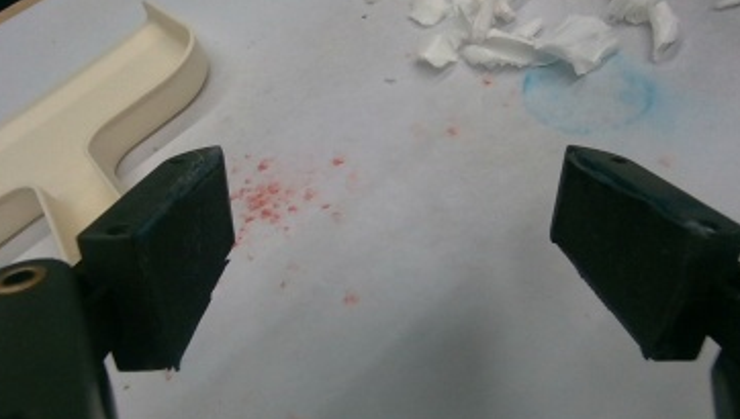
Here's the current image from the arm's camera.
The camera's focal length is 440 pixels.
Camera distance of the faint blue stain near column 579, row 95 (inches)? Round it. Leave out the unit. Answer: 6
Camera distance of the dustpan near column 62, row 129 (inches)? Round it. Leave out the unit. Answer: 9
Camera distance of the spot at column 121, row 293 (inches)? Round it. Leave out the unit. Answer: 3
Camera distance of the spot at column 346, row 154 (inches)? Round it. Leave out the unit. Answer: 7
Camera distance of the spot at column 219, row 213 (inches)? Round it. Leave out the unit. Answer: 4
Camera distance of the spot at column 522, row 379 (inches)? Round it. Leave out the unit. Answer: 5
